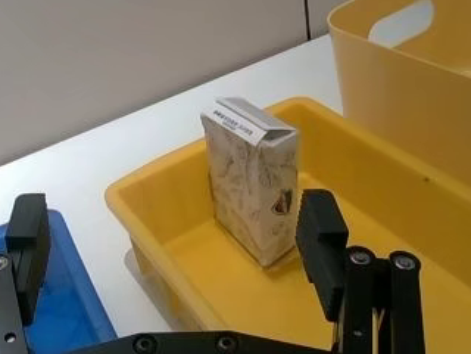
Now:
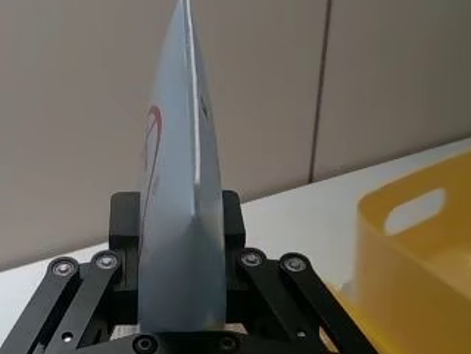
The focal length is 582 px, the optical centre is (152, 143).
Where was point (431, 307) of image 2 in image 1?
[409, 91]
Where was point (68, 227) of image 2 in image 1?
[64, 109]
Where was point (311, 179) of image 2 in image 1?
[309, 35]
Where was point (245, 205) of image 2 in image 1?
[242, 70]
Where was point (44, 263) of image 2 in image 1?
[47, 147]
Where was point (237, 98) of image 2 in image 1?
out of view
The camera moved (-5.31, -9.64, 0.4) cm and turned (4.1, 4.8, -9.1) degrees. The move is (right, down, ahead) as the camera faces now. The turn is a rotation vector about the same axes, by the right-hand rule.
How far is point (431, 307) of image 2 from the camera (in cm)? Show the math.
Match in image 1: (409, 91)
Lens distortion: small
Without the rotation = (409, 91) rotated by (-4.1, -4.8, 9.1) degrees = (354, 170)
Disparity in y = 170 − 307 = -137 px
Pixels from centre = 170 − 143 = 27 px
Depth = (focal length × move down − pixels from centre × move ahead) / disparity = (582 × (-9.64) − 27 × 0.4) / (-137) = (-5610.48 − 10.8) / (-137) = -5621.28 / (-137) = 41.0 cm
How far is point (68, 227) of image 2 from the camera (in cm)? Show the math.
Match in image 1: (64, 109)
Lens distortion: small
Without the rotation = (64, 109) rotated by (-4.1, -4.8, 9.1) degrees = (17, 133)
Disparity in y = 133 − 227 = -94 px
Pixels from centre = 133 − 143 = -10 px
Depth = (focal length × move down − pixels from centre × move ahead) / disparity = (582 × (-9.64) − (-10) × 0.4) / (-94) = (-5610.48 − (-4)) / (-94) = -5606.48 / (-94) = 59.6 cm
